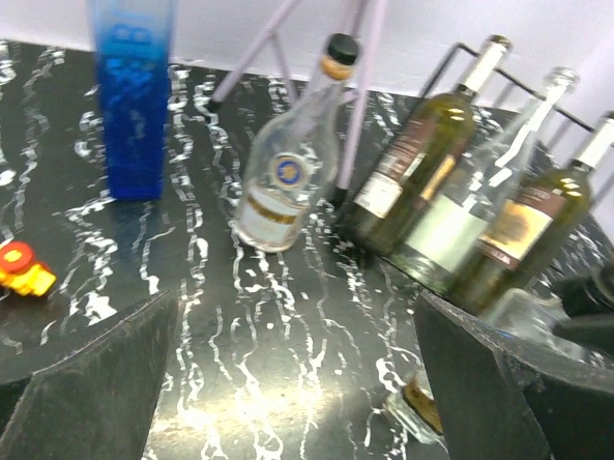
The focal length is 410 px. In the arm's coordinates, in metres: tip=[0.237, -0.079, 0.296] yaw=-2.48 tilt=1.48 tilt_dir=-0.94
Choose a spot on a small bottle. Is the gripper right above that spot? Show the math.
Small bottle: pixel (293, 157)
Going straight down, the gripper lands at: (197, 436)
Error right in the image: about 0.037 m
Error up in the image: about 0.217 m
Image right, in the arm's axes = (cos(yaw), sin(yaw)) = (cos(-2.48), sin(-2.48)) = (-0.789, -0.614)
Image up, in the arm's axes = (-sin(yaw), cos(yaw)) = (0.614, -0.789)
Move = error right * image right + error up * image up = 0.037 * (-0.789, -0.614) + 0.217 * (0.614, -0.789) = (0.104, -0.194) m
Goal = tip + move = (0.237, -0.079) + (0.104, -0.194) = (0.341, -0.273) m
Distance to move = sqrt(0.104^2 + (-0.194)^2) = 0.220 m
Lined up (within 0.02 m)? 0.220 >= 0.02, so no
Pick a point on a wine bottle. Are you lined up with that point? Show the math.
Wine bottle: pixel (419, 157)
Going straight down, the gripper lands at: (197, 436)
Error right in the image: about 0.197 m
Error up in the image: about 0.292 m
Image right, in the arm's axes = (cos(yaw), sin(yaw)) = (cos(-2.48), sin(-2.48)) = (-0.789, -0.614)
Image up, in the arm's axes = (-sin(yaw), cos(yaw)) = (0.614, -0.789)
Move = error right * image right + error up * image up = 0.197 * (-0.789, -0.614) + 0.292 * (0.614, -0.789) = (0.024, -0.351) m
Goal = tip + move = (0.237, -0.079) + (0.024, -0.351) = (0.261, -0.430) m
Distance to move = sqrt(0.024^2 + (-0.351)^2) = 0.352 m
Lined up (within 0.02 m)? 0.352 >= 0.02, so no
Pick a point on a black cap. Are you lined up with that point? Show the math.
Black cap: pixel (342, 49)
Going straight down, the gripper lands at: (197, 436)
Error right in the image: about 0.043 m
Error up in the image: about 0.238 m
Image right, in the arm's axes = (cos(yaw), sin(yaw)) = (cos(-2.48), sin(-2.48)) = (-0.789, -0.614)
Image up, in the arm's axes = (-sin(yaw), cos(yaw)) = (0.614, -0.789)
Move = error right * image right + error up * image up = 0.043 * (-0.789, -0.614) + 0.238 * (0.614, -0.789) = (0.112, -0.214) m
Goal = tip + move = (0.237, -0.079) + (0.112, -0.214) = (0.349, -0.293) m
Distance to move = sqrt(0.112^2 + (-0.214)^2) = 0.242 m
Lined up (within 0.02 m)? 0.242 >= 0.02, so no
